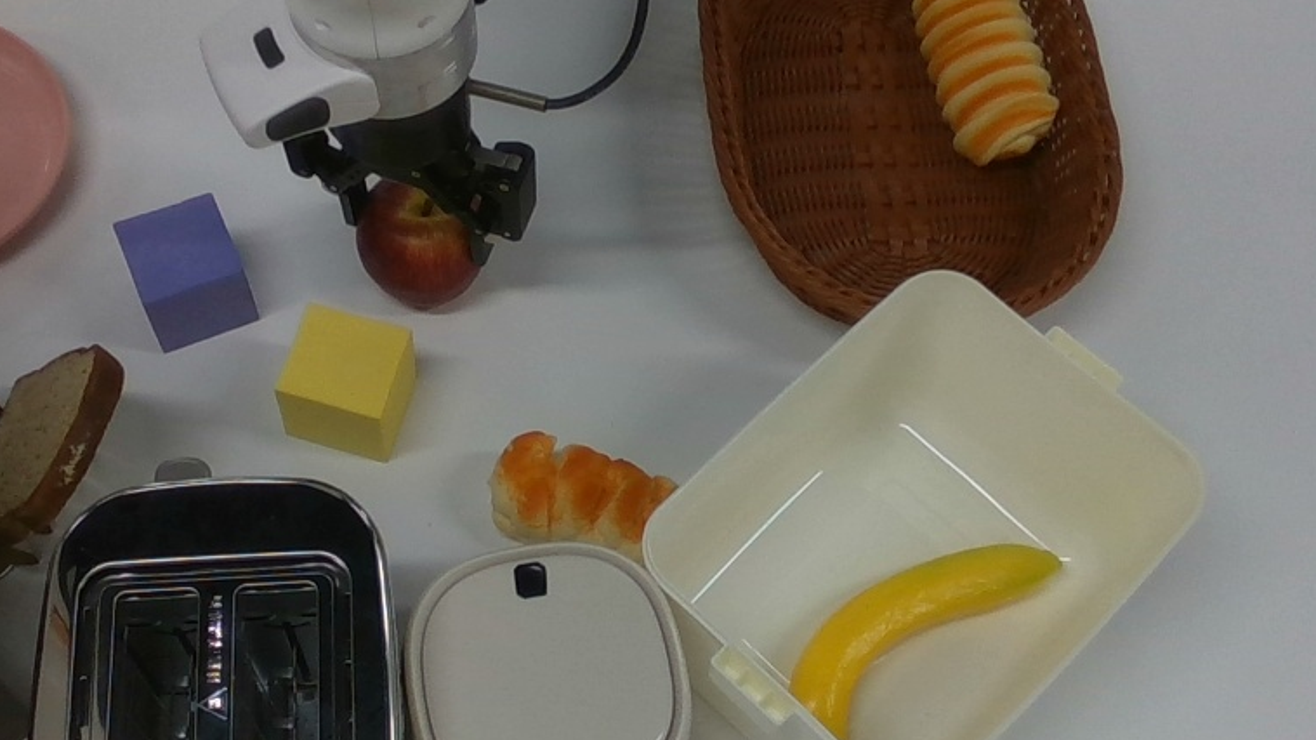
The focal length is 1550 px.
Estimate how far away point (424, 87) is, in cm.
73.4
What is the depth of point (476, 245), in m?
0.897
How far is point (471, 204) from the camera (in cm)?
86.1
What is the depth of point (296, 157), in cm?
87.5
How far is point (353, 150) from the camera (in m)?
0.797
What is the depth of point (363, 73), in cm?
71.5
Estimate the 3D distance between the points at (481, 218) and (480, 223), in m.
0.003
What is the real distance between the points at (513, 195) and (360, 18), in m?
0.167
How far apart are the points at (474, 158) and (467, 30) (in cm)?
10.3
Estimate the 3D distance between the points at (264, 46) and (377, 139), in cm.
7.7
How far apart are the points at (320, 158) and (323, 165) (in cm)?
0.4
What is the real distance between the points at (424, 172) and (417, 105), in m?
0.087
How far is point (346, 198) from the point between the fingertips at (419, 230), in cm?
5.0
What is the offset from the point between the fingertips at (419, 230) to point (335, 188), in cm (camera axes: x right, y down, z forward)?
-4.5, -1.8, -3.8
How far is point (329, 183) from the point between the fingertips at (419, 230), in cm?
6.6
